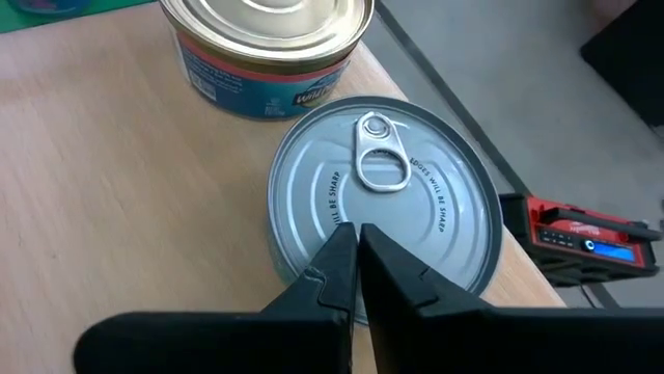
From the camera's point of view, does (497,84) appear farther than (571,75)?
No

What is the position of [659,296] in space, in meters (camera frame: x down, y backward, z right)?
(0.446, -1.336, 1.316)

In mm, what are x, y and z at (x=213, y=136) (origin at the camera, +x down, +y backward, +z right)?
(-20, -143, -49)

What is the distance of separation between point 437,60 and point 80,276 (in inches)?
70.94

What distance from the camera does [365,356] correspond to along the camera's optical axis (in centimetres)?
12.4

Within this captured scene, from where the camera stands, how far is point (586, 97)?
5.928 ft

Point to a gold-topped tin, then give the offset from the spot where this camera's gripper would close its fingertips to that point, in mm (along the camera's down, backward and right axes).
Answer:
(268, 47), offset (-65, -6, -32)

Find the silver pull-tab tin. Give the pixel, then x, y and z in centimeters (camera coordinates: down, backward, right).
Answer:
[384,203], at (0.7, -12.2, 2.0)

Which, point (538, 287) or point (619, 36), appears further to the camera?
point (619, 36)

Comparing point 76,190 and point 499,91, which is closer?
point 76,190

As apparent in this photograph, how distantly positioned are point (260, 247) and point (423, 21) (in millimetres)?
1938

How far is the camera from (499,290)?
0.481 ft

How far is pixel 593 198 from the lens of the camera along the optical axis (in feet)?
5.027

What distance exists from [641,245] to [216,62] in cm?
125.3

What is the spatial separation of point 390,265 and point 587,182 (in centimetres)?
190.8

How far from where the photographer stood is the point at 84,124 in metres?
0.132

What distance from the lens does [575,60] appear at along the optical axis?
1.917 metres

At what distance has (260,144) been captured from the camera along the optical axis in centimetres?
14.7

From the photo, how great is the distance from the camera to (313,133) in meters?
0.130
